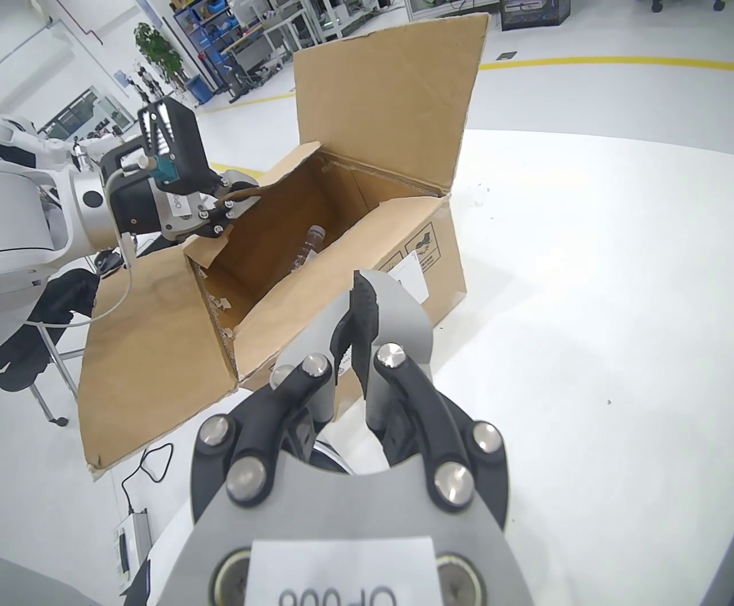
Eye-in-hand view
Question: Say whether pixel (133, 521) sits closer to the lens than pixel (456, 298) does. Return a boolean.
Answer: false

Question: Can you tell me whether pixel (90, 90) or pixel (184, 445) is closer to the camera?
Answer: pixel (184, 445)

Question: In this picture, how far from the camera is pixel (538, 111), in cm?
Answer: 142.1 cm

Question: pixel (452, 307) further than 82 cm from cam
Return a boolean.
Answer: false

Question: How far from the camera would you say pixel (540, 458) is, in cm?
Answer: 23.6 cm

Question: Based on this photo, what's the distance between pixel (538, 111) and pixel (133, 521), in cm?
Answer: 264.6 cm

